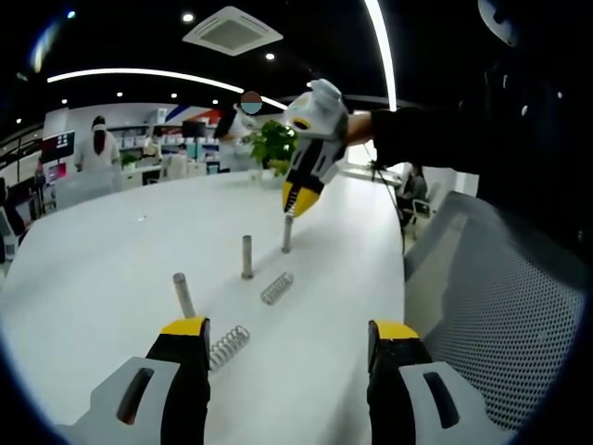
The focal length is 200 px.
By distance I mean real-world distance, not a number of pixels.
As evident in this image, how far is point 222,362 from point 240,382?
2.4cm

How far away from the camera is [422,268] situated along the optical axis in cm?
28.1

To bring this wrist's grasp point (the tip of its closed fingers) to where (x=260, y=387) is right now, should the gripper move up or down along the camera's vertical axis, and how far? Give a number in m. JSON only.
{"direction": "down", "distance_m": 0.065}

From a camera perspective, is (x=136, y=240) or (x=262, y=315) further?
(x=136, y=240)

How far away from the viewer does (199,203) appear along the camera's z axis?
57.9 centimetres

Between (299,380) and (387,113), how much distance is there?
0.38m

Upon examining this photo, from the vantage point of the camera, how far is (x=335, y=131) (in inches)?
9.48

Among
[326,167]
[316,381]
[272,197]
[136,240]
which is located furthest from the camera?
[272,197]

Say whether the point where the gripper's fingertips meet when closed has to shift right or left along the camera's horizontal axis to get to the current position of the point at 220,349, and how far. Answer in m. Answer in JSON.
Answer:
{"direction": "left", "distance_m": 0.068}

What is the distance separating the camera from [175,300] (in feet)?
0.61

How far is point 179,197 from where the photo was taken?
652mm

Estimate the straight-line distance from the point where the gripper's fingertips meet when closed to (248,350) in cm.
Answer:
7.4

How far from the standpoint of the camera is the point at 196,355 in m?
0.07

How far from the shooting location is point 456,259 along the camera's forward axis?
0.668ft

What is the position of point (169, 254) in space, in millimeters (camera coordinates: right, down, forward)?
(-208, 42, 276)

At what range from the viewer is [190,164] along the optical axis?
2661 mm

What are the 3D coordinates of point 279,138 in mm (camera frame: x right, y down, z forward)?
(-70, -413, 830)

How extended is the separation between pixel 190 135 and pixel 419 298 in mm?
4510

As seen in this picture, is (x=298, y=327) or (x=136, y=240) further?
(x=136, y=240)

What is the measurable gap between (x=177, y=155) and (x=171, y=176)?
32.4 cm

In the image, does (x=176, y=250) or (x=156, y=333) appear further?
(x=176, y=250)

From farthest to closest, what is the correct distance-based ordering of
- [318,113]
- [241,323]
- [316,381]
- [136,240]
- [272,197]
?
[272,197]
[136,240]
[318,113]
[241,323]
[316,381]

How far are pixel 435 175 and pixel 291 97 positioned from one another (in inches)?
155.58

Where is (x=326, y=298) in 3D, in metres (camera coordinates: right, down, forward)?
(0.039, 0.085, 0.229)

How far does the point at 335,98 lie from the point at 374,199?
780 mm

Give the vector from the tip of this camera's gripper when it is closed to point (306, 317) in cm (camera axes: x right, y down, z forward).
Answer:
(0.9, 3.7, 8.0)

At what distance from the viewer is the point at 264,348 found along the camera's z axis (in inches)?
6.00
